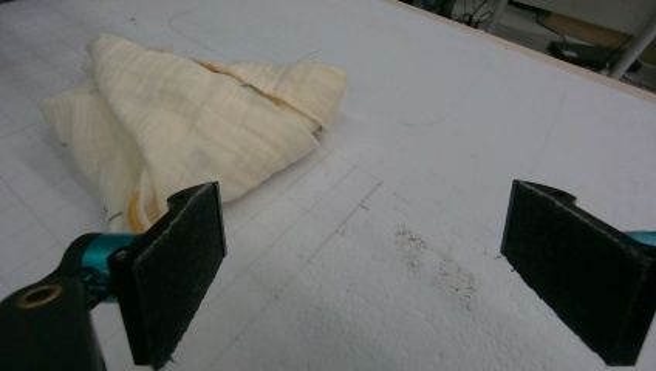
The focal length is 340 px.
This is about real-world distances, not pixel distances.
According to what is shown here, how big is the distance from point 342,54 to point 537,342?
262mm

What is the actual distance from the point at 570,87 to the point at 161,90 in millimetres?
343

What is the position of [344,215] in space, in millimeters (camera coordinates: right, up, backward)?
(9, -17, -188)

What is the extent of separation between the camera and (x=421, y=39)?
34.9 cm

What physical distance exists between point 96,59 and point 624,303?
9.32 inches

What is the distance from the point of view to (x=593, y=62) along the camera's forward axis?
5.815 feet

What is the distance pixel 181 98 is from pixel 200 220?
112mm

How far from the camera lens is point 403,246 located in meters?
0.18

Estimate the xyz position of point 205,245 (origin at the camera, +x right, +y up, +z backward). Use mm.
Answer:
(-32, -16, -87)

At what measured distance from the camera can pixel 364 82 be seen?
0.28 metres

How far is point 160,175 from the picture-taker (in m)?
0.16

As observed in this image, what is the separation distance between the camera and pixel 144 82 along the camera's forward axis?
0.576 feet

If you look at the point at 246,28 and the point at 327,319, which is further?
the point at 246,28

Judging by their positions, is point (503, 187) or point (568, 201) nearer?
point (568, 201)

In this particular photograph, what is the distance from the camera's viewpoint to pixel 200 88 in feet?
0.58

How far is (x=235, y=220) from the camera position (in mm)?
180

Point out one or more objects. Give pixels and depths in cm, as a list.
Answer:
- cloth (186, 116): 17.2 cm

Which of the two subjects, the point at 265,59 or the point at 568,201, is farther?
the point at 265,59
